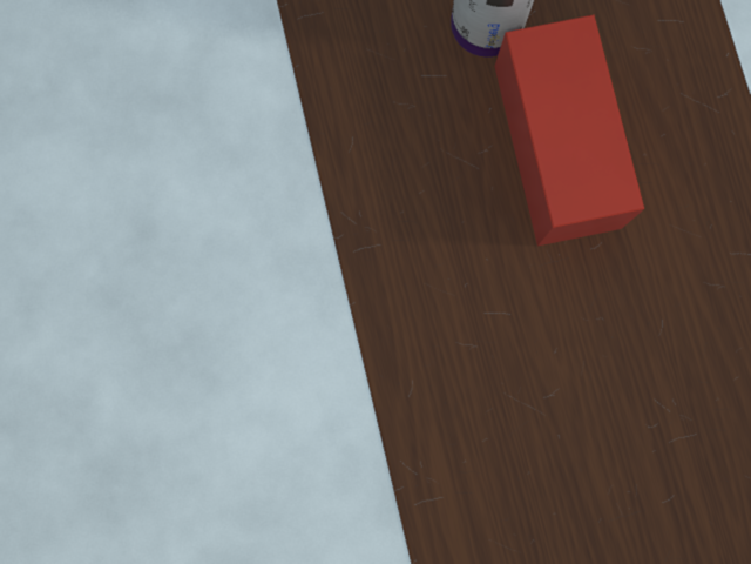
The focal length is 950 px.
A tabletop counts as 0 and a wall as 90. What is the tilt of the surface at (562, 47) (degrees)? 0
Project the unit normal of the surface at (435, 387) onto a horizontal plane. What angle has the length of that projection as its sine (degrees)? 0
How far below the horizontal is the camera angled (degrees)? 81
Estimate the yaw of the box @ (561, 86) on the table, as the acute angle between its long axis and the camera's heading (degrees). 11
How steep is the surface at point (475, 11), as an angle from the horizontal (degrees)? 90
